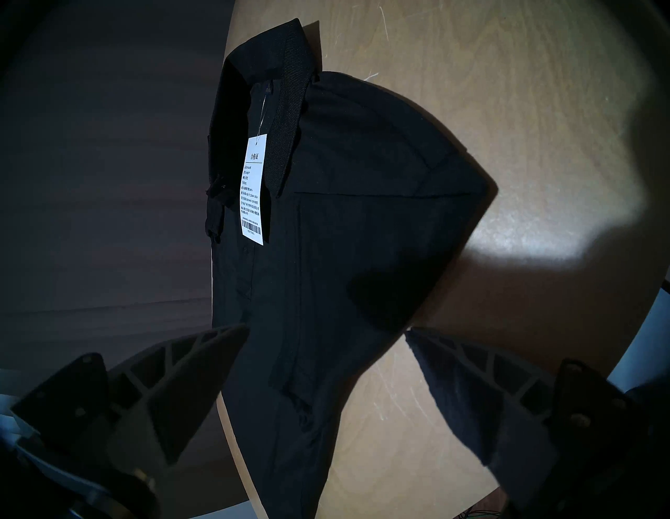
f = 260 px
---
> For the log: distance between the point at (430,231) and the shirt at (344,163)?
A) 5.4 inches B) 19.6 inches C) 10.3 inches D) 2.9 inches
D
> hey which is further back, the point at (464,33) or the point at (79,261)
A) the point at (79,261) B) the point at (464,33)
A
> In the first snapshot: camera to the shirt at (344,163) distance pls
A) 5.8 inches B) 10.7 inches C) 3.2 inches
A
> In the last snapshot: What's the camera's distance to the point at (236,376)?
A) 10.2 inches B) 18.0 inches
B
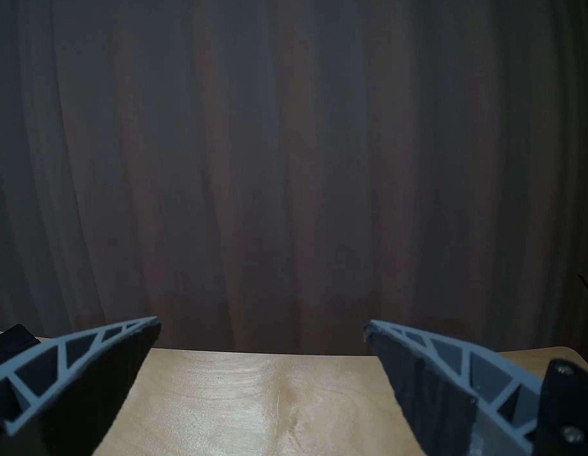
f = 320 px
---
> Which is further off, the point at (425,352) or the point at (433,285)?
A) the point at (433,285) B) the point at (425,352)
A
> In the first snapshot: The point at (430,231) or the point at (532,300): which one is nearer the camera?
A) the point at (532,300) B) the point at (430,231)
A
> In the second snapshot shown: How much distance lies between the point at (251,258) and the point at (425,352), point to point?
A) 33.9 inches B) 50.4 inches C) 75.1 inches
A
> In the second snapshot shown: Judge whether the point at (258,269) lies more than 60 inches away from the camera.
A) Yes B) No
B
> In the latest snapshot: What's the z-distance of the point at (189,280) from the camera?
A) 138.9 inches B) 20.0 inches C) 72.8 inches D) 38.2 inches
D
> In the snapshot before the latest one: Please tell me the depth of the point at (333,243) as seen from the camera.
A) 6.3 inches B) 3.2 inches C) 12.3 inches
A
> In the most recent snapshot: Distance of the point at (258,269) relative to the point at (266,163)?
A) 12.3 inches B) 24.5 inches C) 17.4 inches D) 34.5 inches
A
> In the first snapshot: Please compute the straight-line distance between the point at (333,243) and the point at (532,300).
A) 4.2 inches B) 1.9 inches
A
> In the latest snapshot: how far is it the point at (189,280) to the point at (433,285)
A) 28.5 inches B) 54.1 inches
A
